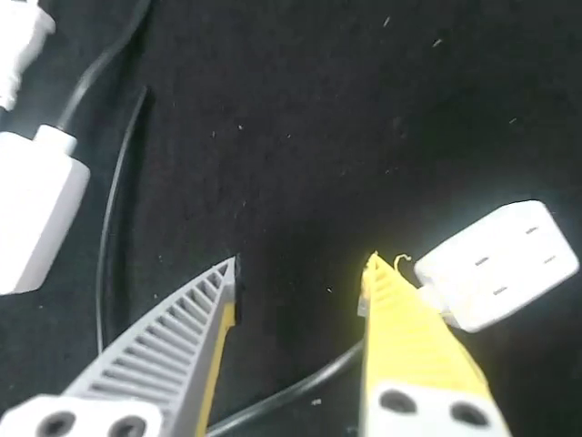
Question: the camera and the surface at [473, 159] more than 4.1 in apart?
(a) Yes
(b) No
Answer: (a) Yes

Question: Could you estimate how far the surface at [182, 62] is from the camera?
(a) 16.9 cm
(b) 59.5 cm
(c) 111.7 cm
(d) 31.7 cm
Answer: (a) 16.9 cm

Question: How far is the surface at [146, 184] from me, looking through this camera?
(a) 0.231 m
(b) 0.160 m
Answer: (b) 0.160 m

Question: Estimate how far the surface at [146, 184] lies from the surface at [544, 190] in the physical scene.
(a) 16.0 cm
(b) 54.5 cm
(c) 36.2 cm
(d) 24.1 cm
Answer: (a) 16.0 cm

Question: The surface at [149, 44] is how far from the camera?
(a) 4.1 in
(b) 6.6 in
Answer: (b) 6.6 in

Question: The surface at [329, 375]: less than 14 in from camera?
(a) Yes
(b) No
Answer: (a) Yes

